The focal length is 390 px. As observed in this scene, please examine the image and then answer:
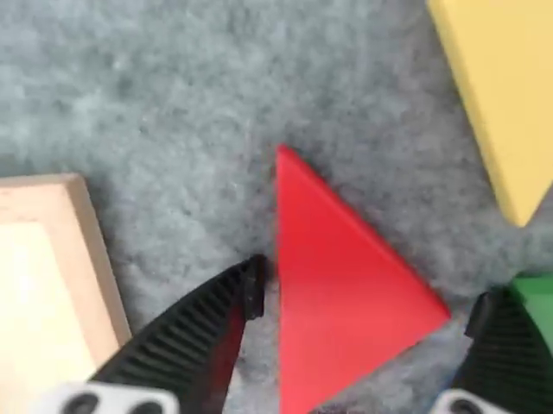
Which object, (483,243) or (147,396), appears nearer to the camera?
(147,396)

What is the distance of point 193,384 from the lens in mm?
78

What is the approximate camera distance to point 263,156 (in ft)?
0.338

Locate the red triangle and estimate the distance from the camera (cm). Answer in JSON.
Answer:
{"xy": [337, 285], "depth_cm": 11.3}

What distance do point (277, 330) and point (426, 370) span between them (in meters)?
0.051

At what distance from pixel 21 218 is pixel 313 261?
7.8 centimetres

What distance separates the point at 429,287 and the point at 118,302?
0.094 meters

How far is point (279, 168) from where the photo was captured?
9.9cm

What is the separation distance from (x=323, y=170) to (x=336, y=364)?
6.3cm

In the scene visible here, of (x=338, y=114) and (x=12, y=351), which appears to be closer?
(x=338, y=114)

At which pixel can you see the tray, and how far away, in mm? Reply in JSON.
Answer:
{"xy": [43, 260], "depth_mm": 113}

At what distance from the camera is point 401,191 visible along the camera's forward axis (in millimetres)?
106

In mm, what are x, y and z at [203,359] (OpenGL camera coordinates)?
(-18, -33, -85)

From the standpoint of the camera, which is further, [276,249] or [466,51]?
[276,249]

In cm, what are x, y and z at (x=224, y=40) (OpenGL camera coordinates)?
(-1.4, 3.9, -9.2)

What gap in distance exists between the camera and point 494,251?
0.369ft

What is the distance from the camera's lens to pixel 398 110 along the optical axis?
0.098 metres

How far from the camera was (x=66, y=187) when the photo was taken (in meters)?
0.098

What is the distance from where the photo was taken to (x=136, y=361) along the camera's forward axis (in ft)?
0.268
